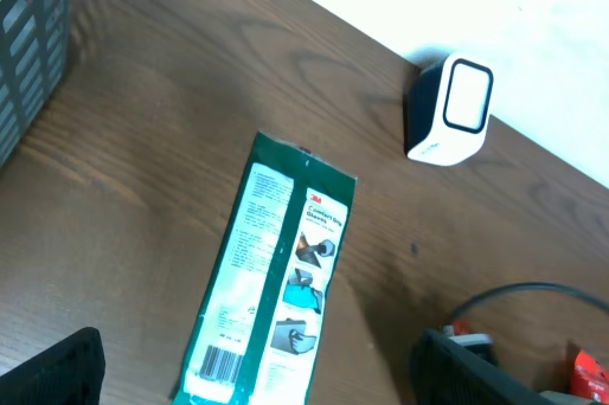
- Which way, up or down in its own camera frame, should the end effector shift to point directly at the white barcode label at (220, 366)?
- down
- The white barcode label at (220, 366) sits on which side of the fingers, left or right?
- left
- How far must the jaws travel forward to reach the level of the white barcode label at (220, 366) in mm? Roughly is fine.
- about 194 millimeters
